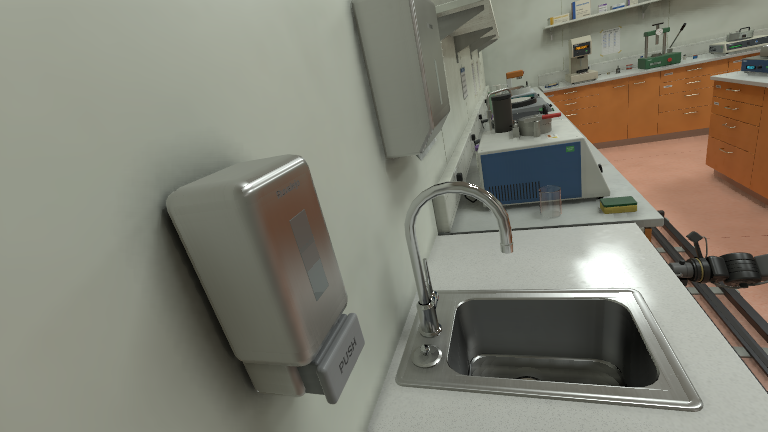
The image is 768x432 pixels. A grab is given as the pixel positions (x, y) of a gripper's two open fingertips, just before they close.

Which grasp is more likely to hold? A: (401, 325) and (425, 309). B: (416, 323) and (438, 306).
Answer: B

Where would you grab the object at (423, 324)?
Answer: [[411, 320], [444, 313]]

